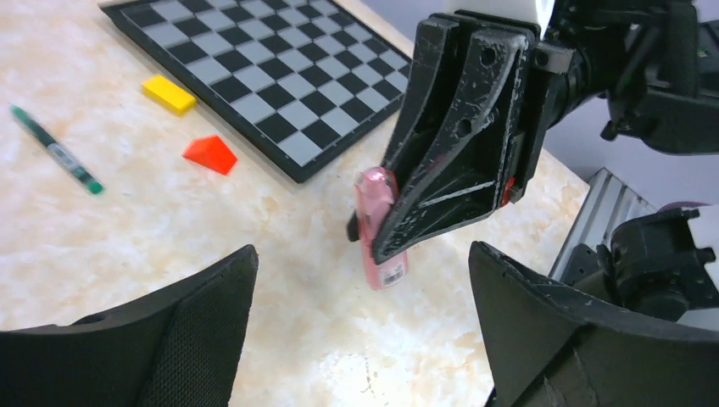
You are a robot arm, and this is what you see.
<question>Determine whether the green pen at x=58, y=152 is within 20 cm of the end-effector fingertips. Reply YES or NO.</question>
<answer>NO</answer>
